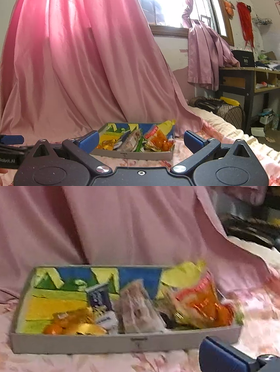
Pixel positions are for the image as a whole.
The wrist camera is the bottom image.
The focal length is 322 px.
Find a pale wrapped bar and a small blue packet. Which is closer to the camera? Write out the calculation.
Pale wrapped bar: pixel (136, 311), depth ≈ 47.3 cm
Small blue packet: pixel (99, 298), depth ≈ 56.7 cm
Depths: 47.3 < 56.7
Closer to the camera: pale wrapped bar
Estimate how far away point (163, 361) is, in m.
0.437
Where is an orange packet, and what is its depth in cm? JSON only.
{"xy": [201, 302], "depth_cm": 47.8}
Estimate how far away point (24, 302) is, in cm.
55.7
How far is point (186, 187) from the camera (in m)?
0.707
